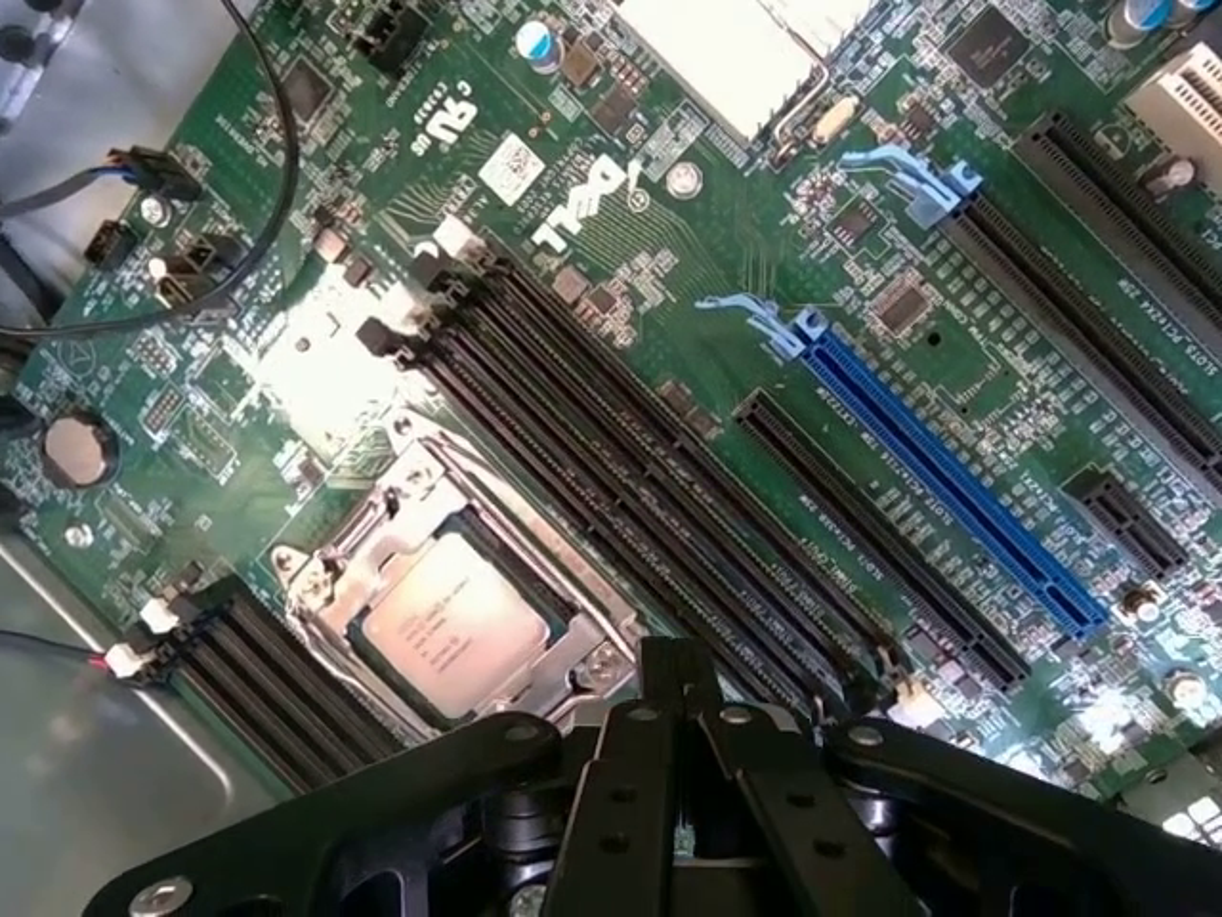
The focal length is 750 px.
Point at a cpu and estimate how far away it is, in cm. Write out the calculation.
Position in the image: (449, 627)
Opposite edges: (403, 576), (505, 682)
Apparent span = sqrt((505 - 403)**2 + (682 - 576)**2) = 147 px
Physical span ~ 3.9 cm
Depth = focal length * physical span / apparent span = 750 * 3.9 / 147 = 19.9 cm
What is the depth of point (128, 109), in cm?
21.3
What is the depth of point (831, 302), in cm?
17.2
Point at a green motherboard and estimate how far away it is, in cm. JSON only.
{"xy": [231, 381], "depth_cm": 20.7}
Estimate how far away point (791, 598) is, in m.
0.184
